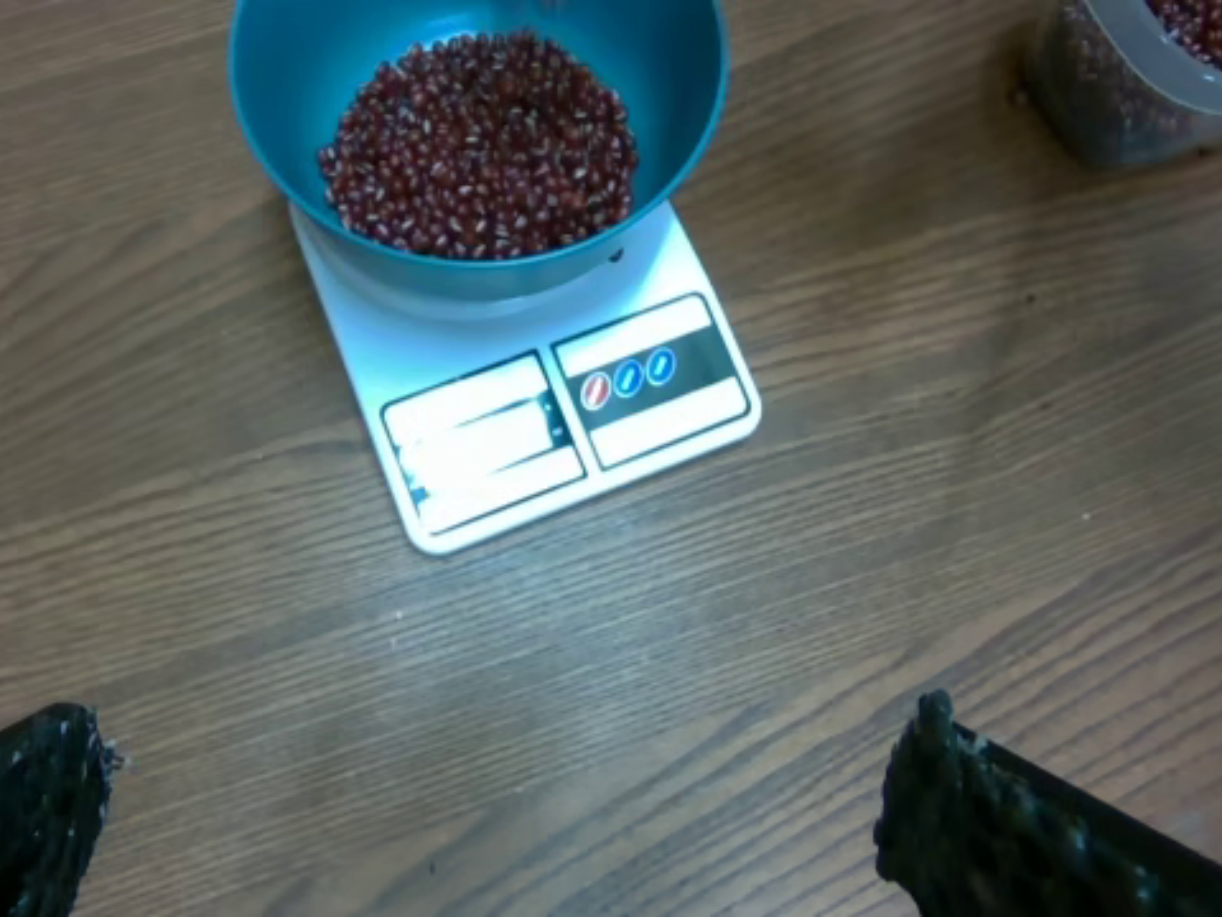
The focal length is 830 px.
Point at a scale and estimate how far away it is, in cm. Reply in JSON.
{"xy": [543, 396], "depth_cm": 33.1}
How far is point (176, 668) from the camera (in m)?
0.319
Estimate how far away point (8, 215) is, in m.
0.369
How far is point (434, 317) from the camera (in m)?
0.328
